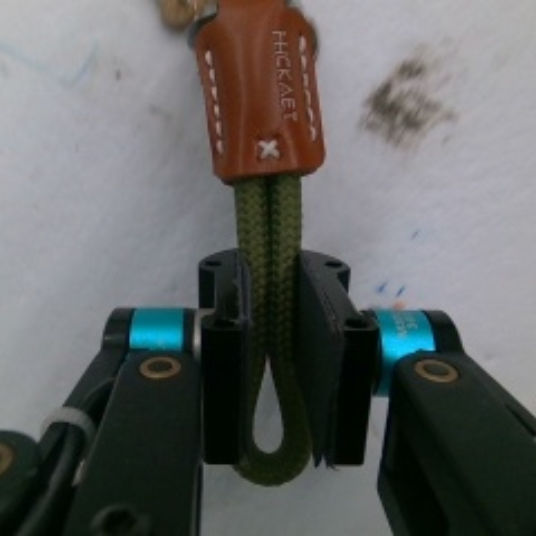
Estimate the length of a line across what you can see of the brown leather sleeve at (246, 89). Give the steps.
True span ≈ 2.2 cm
Endpoints: (203, 93), (317, 83)
Apparent span = √((317 - 203)² + (93 - 83)²) = 114 px
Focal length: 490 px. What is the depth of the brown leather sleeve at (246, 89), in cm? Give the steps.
Depth = focal length · true span / apparent span = 490 · 2.2 / 114 = 9.5 cm
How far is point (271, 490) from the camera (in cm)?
12.6
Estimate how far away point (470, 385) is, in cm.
6.6
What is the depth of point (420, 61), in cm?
12.2
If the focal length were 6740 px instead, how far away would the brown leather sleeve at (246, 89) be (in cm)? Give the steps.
Depth = focal length · true span / apparent span = 6740 · 2.2 / 114 = 130.1 cm
